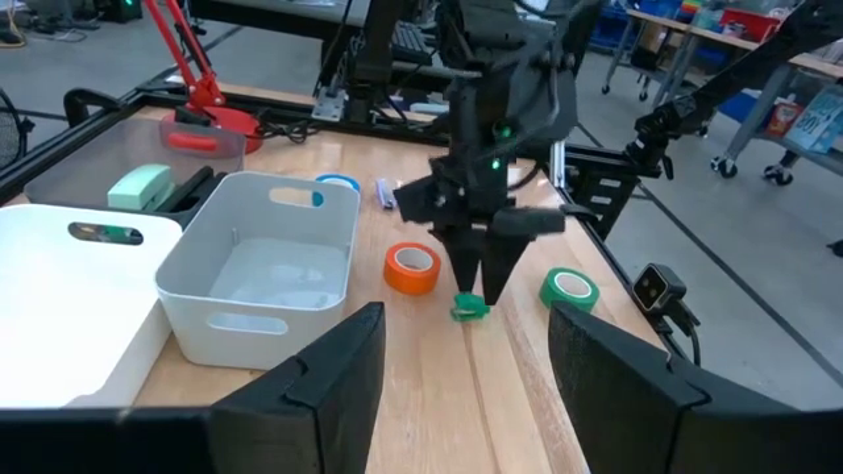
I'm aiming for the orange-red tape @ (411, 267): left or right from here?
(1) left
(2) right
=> 1
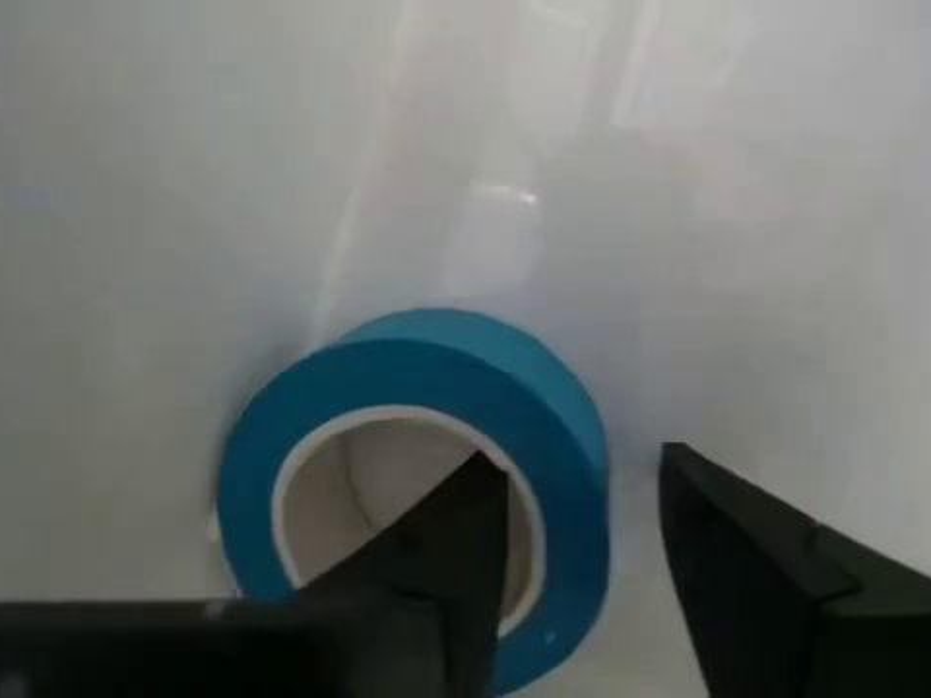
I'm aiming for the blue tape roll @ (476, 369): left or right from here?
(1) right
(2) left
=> 2
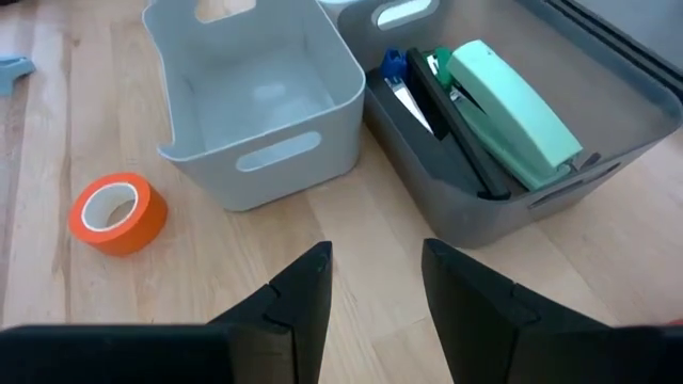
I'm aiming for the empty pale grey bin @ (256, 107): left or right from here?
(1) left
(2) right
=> 1
